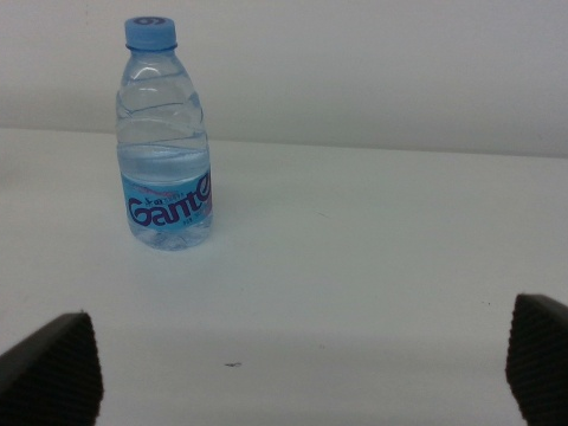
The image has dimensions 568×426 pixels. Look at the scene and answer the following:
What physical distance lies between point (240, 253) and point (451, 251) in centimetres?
17.0

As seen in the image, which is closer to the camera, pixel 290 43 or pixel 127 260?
pixel 127 260

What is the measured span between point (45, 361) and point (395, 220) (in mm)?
398

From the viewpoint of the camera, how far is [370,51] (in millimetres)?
595

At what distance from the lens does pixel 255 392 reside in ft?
0.996

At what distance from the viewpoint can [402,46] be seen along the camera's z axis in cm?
59.1

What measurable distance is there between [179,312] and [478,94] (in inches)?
17.56

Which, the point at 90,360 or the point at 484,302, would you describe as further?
the point at 484,302

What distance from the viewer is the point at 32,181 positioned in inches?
19.25

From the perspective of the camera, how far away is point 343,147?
0.650m

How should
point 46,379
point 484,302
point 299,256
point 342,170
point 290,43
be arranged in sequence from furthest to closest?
point 290,43, point 342,170, point 299,256, point 484,302, point 46,379

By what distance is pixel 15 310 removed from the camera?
348 mm

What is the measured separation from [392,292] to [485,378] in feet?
0.282

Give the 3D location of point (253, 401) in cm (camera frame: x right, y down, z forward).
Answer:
(-1.7, 10.5, 29.9)

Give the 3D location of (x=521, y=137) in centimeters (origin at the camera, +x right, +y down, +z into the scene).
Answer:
(28.5, -9.0, 65.1)

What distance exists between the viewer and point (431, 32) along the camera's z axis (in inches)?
22.97

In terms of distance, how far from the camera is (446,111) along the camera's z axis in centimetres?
63.2

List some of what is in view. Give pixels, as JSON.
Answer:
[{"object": "water bottle", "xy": [165, 141]}]
